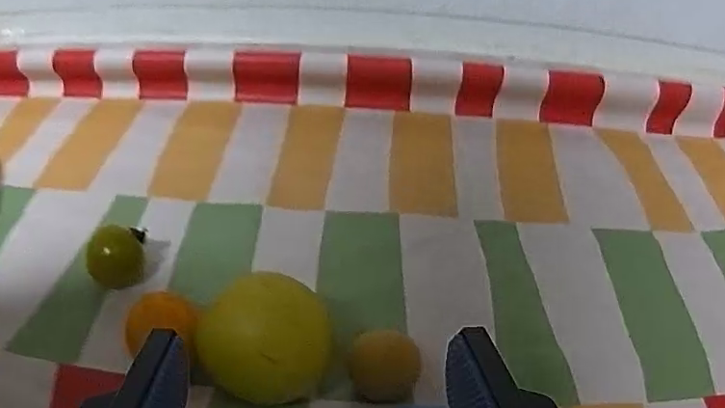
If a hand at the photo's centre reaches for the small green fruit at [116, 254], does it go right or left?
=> left
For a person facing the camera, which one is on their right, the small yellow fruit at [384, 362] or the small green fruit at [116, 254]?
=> the small green fruit
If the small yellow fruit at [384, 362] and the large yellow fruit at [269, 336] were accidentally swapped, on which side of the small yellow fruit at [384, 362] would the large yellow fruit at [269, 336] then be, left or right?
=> right
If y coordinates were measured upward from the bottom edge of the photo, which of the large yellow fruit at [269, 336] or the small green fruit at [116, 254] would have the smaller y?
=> the large yellow fruit
